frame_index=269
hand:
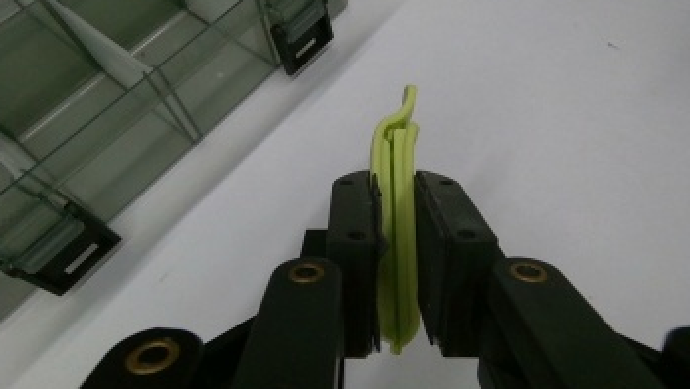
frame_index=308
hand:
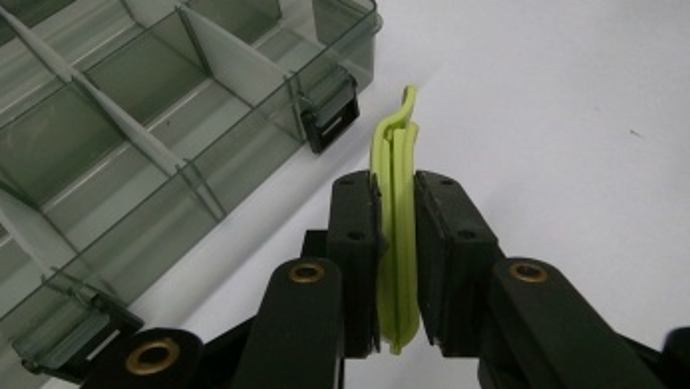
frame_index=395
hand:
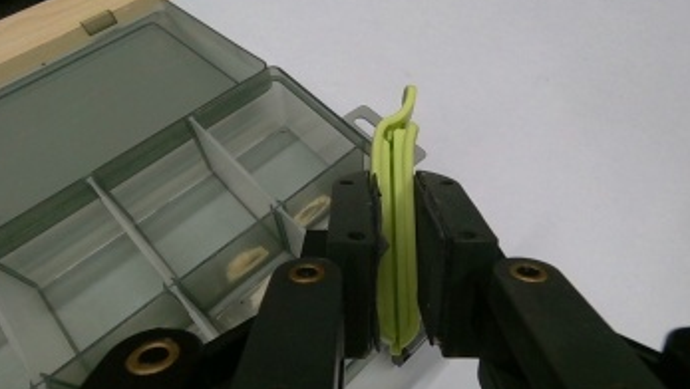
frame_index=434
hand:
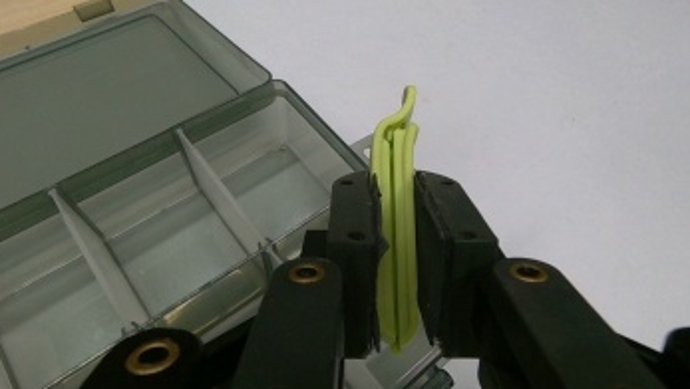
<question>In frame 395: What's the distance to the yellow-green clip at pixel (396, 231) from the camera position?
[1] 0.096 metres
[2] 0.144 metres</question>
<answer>[1]</answer>
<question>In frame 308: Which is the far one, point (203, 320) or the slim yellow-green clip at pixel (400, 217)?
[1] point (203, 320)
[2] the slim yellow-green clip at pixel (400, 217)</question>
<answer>[1]</answer>
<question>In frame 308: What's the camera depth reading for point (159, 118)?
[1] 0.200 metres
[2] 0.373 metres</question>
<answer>[1]</answer>
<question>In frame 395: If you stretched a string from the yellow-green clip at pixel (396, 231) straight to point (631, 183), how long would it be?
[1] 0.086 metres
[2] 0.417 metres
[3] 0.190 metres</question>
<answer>[3]</answer>
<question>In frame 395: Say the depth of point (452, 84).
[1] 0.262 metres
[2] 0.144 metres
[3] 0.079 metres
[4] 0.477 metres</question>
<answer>[1]</answer>
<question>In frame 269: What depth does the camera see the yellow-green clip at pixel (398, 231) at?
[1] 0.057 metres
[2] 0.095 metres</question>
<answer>[2]</answer>
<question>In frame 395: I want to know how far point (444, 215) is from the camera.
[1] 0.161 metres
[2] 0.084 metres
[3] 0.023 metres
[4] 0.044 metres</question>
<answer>[2]</answer>
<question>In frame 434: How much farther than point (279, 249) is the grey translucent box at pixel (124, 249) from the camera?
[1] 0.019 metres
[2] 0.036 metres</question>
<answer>[2]</answer>
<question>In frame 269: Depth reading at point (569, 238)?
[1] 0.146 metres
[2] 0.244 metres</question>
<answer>[1]</answer>
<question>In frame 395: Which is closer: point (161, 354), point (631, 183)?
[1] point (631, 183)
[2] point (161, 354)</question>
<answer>[2]</answer>
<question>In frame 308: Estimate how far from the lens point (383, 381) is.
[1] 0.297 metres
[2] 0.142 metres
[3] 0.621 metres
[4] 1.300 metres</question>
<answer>[2]</answer>
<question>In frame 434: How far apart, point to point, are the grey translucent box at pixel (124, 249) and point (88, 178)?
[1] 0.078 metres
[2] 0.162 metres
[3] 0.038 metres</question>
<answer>[3]</answer>
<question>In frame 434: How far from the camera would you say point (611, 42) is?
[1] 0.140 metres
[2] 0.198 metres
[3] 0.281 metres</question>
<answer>[3]</answer>
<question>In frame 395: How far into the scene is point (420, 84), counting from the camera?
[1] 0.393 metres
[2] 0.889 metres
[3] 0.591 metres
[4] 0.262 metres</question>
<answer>[4]</answer>
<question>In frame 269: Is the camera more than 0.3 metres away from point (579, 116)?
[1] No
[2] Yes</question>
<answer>[1]</answer>
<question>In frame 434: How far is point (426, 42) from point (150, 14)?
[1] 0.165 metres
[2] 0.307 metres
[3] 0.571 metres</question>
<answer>[1]</answer>
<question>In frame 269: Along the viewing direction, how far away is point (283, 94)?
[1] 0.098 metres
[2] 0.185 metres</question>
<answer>[2]</answer>
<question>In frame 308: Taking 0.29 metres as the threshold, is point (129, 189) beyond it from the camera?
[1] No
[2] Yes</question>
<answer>[1]</answer>
